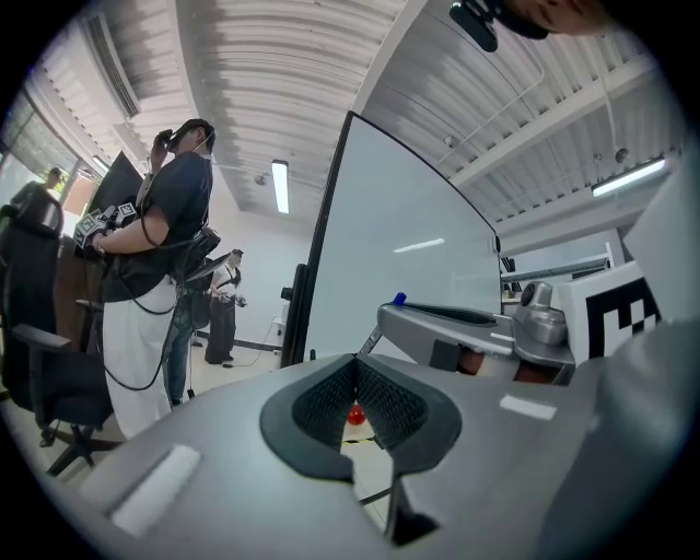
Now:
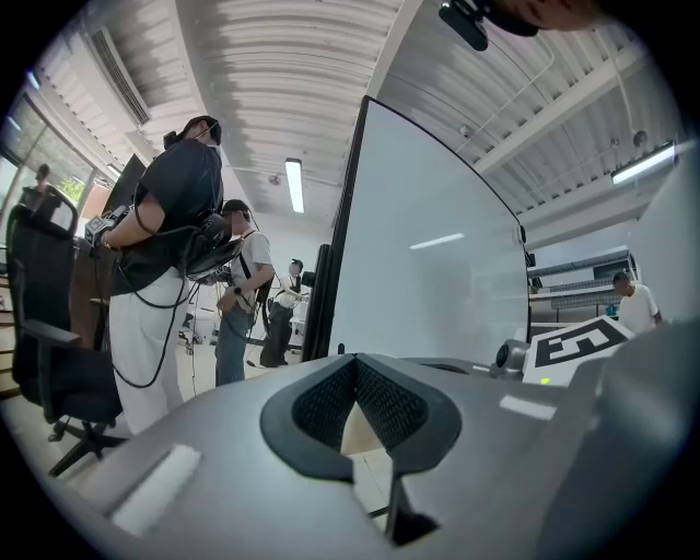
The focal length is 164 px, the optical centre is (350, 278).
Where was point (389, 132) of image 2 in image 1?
[371, 147]
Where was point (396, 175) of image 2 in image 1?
[371, 195]
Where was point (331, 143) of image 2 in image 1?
[319, 146]
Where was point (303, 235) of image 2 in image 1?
[287, 235]
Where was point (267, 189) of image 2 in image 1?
[252, 189]
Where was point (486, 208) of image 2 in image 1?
[460, 221]
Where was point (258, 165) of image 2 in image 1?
[245, 164]
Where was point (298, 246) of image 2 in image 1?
[281, 246]
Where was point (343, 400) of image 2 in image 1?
on the gripper
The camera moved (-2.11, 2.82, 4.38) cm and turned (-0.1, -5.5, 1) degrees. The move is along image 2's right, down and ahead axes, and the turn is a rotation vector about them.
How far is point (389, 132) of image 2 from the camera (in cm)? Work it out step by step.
In image 1: (371, 147)
Lens distortion: too large to triangulate
Depth by eye: about 38.0 cm
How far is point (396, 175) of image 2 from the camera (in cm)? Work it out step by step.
In image 1: (371, 195)
Lens distortion: too large to triangulate
Depth by eye: about 35.9 cm
